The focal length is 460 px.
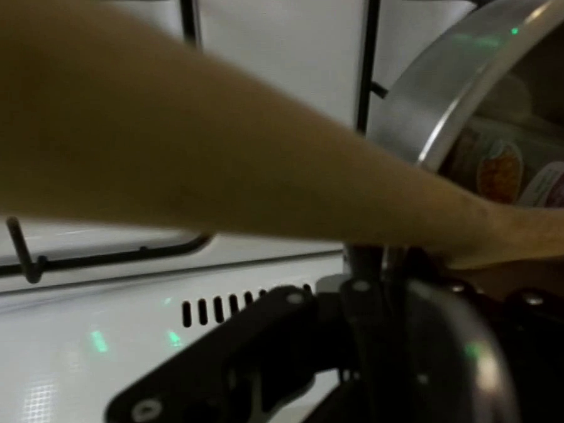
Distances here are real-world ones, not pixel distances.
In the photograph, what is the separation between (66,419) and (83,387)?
0.019 metres

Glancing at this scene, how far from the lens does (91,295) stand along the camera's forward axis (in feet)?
1.059

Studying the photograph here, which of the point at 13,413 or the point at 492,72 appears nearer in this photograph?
the point at 492,72

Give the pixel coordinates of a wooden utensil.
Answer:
[241,148]

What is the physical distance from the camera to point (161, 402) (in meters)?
0.085

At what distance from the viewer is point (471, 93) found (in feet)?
0.371

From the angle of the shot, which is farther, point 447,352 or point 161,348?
point 161,348

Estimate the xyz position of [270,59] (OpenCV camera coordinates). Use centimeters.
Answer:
(-0.7, -9.0, 27.5)

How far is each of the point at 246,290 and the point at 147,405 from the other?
0.814 feet

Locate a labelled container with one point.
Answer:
[530,163]

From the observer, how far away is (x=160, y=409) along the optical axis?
0.273 feet

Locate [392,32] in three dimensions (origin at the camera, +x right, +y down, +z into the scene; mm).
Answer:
(70, -113, 292)

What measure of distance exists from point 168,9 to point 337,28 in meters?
0.097

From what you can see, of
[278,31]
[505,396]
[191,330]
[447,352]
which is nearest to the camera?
[505,396]

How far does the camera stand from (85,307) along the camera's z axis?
0.316m

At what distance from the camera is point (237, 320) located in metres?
0.110

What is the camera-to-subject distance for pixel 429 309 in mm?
122

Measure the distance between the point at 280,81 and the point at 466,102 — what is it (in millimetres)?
184

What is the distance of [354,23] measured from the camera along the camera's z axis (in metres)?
0.274
